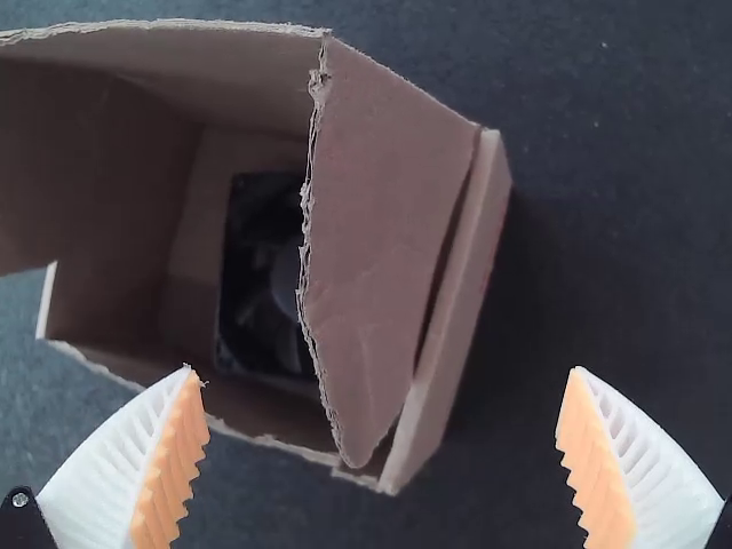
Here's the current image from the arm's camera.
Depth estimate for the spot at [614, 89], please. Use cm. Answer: The depth is 27.3 cm.
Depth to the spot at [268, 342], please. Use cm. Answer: It's 26.9 cm away.
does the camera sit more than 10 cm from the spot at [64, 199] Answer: yes
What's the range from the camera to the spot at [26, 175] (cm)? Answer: The camera is 21.1 cm from the spot at [26, 175].
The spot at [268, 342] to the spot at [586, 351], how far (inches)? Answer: I get 5.6 in.
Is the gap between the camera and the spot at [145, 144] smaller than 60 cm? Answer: yes
